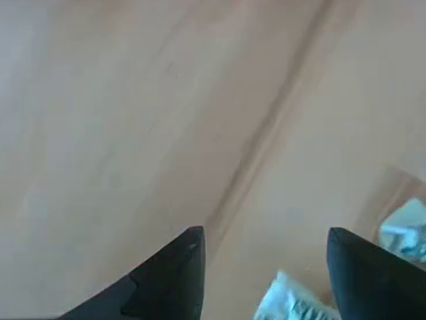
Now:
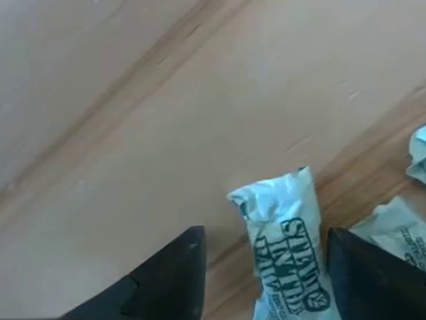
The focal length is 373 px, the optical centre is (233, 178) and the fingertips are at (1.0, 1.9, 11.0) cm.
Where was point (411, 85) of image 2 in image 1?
[362, 201]
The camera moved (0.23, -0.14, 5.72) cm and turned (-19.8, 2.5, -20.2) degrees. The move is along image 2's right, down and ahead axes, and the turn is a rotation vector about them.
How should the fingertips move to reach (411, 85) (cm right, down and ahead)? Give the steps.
Match in image 1: (362, 201)
Lens distortion: small
Without the rotation = (362, 201) rotated by (19.8, -2.5, 20.2) degrees = (353, 114)
Disparity in x = 353 - 411 = -58 px
Pixels from centre = 353 - 233 = 120 px
Depth = (focal length · move right - pixels from centre · move ahead) / disparity = (373 · 0.23 - 120 · 5.72) / (-58) = (85.79 - 686.4) / (-58) = -600.61 / (-58) = 10.4 cm
Right of the camera = (x - centre x) · depth / focal length = (411 - 233) · 10.4 / 373 = 5.0 cm
Down from the camera = (y - centre y) · depth / focal length = (85 - 178) · 10.4 / 373 = -2.6 cm
Offset = (right, down, depth) - fingertips = (5.0, -2.6, 10.4) - (1.0, 1.9, 11.0) = (4.0, -4.5, -0.6) cm
Between the fingers? no
